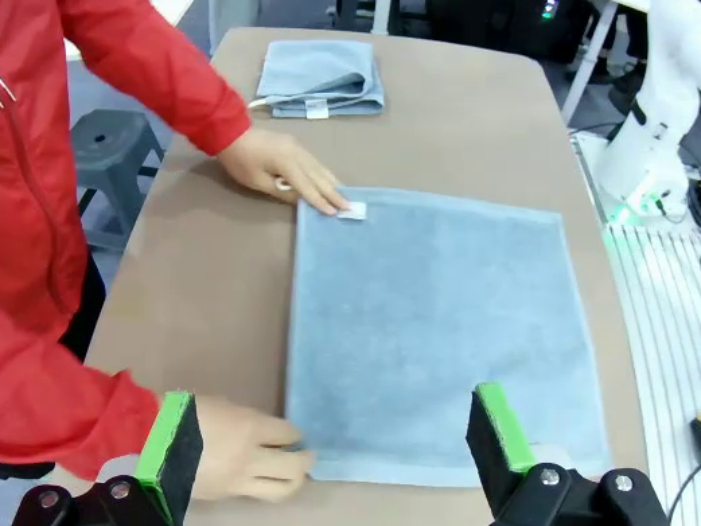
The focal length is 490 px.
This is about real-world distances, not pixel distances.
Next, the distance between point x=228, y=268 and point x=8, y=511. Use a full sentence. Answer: The distance from point x=228, y=268 to point x=8, y=511 is 123.4 cm.
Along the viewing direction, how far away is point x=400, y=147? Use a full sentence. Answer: Seen from the camera, point x=400, y=147 lies at a depth of 66.4 cm.
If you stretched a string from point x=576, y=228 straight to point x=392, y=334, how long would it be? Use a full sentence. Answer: Point x=576, y=228 and point x=392, y=334 sit about 30.4 cm from each other.
